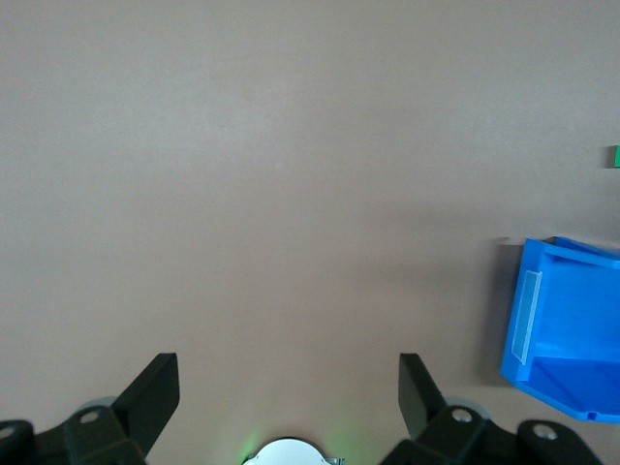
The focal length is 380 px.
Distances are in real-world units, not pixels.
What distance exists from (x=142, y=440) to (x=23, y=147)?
2.341 feet

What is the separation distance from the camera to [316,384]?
0.703 m

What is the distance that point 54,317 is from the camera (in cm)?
69.9

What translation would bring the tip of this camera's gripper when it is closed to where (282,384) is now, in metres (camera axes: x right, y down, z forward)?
(-0.047, 0.216, 0.542)

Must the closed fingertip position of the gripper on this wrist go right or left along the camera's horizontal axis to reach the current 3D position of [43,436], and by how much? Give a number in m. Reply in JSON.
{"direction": "left", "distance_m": 0.066}

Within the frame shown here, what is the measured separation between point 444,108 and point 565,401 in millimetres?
488

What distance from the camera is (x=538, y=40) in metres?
0.571

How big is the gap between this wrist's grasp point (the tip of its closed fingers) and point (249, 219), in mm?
501

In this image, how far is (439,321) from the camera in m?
0.669

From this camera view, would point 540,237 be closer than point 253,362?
Yes

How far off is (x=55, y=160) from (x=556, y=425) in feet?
2.506

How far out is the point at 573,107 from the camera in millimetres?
589

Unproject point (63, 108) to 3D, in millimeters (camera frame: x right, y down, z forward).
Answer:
(-417, -215, 622)

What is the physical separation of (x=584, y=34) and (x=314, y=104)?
42.3cm

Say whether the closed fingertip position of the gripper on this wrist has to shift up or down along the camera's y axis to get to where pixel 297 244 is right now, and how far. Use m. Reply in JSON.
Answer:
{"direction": "up", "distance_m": 0.048}

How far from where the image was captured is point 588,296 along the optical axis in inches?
25.21

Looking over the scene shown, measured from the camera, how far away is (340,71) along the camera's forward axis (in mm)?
593

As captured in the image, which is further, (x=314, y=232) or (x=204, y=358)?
(x=204, y=358)

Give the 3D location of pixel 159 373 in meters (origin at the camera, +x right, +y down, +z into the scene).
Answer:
(-0.055, 0.049, 0.133)

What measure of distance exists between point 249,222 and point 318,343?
0.253 meters

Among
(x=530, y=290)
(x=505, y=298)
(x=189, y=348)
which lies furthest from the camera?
(x=189, y=348)

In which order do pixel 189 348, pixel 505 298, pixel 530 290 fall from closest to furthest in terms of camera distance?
pixel 530 290 → pixel 505 298 → pixel 189 348

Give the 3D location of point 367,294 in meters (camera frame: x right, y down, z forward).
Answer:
(0.097, 0.101, 0.664)

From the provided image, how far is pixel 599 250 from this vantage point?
0.580m

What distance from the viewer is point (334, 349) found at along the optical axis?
68.8 cm

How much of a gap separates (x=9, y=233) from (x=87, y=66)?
333 mm

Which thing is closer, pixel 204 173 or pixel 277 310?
pixel 204 173
